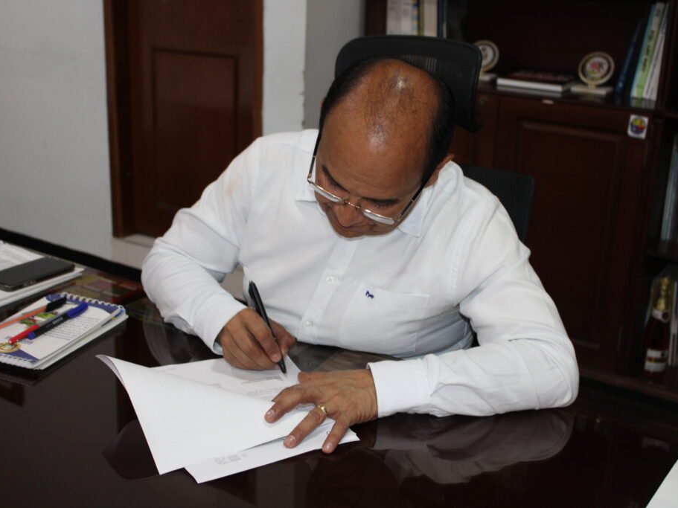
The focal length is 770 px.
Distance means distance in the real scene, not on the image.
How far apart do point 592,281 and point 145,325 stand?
1.88m

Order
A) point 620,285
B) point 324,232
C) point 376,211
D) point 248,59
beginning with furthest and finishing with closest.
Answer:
point 248,59, point 620,285, point 324,232, point 376,211

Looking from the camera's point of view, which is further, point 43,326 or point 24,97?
point 24,97

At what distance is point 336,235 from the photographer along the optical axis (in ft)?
5.35

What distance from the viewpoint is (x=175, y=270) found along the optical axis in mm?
1642

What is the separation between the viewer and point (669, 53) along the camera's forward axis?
2.53m

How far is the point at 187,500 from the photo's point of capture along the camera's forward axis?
40.8 inches

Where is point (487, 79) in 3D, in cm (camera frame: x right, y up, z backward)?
(58, 68, -302)

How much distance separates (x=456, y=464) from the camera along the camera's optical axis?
116cm

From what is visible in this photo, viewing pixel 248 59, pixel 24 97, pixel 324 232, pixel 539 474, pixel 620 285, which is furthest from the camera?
pixel 24 97

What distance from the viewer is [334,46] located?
10.4 feet

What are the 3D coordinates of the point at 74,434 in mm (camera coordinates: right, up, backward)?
(-404, -276, -1166)

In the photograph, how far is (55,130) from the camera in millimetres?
3931

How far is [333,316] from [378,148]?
46 cm

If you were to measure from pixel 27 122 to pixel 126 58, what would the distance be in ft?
2.38

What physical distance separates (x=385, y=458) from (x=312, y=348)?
39 centimetres

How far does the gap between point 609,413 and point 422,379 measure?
398 millimetres

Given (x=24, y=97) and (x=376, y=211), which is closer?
(x=376, y=211)

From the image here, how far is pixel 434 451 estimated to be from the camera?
1.19 metres

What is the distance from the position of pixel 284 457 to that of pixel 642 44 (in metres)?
2.27

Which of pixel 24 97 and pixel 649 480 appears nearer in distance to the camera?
pixel 649 480

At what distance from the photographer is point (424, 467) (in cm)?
114

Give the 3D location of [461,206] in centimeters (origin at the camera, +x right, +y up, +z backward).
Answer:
(25, 10, -158)
